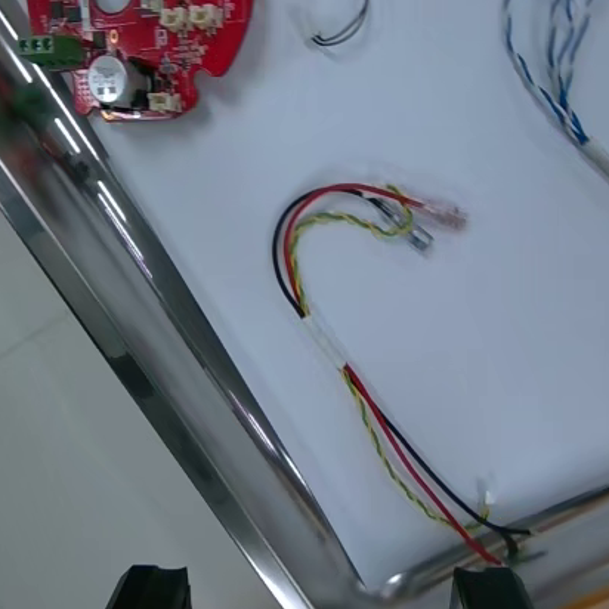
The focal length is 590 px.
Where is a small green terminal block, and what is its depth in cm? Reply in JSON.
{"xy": [55, 53], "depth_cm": 20.0}
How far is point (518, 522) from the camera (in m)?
0.229
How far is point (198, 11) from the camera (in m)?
0.193
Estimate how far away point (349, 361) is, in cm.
22.5
